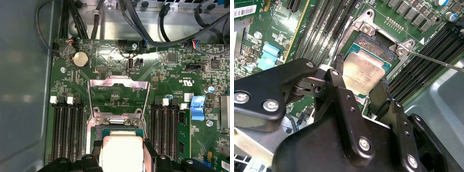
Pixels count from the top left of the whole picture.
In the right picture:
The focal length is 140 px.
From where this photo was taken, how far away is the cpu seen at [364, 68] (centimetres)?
14.2

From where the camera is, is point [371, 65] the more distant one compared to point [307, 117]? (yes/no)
No.

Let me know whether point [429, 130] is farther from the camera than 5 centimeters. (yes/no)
Yes.

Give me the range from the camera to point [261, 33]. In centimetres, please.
15.7

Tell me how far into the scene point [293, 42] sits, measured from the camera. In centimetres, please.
13.1

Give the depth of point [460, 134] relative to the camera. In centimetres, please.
13.3

